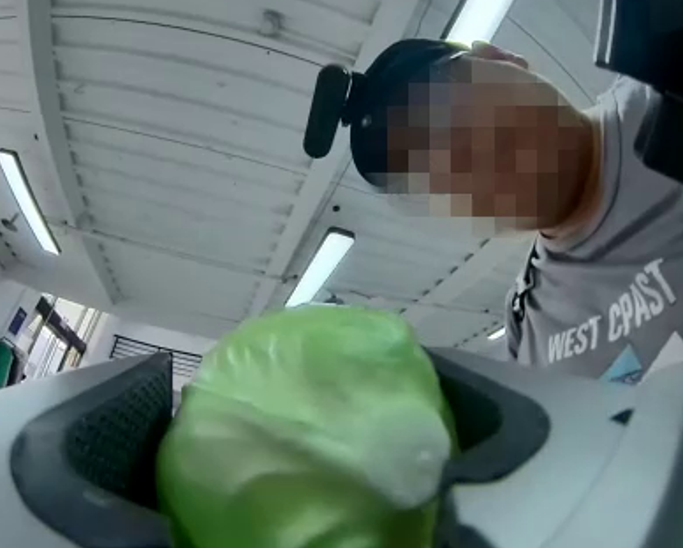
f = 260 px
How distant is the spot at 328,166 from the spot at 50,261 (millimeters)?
3782
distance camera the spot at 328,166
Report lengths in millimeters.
1596
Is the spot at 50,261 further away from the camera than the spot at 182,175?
yes
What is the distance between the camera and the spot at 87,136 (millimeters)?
1177
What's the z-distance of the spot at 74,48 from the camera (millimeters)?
703
